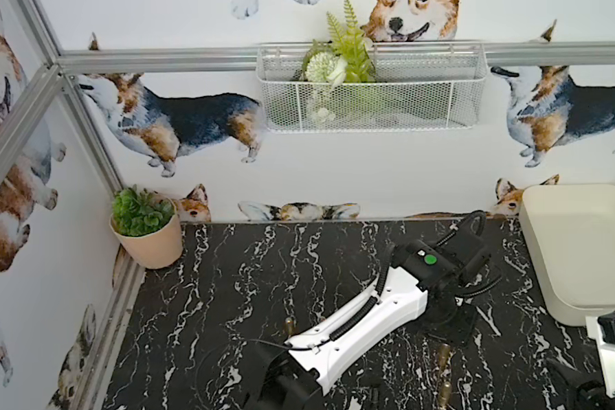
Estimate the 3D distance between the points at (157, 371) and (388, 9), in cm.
79.2
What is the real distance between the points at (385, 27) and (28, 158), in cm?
65.6
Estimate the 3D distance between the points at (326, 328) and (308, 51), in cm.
54.8
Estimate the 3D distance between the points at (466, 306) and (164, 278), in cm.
69.0
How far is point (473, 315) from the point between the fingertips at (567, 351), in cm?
15.9
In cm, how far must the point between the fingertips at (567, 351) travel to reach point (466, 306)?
17.4
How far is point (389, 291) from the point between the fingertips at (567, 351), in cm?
25.3
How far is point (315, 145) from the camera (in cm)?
112.7
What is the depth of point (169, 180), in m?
1.175
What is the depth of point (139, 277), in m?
1.151
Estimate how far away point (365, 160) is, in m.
1.147
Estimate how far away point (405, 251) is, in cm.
65.6
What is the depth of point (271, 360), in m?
0.553
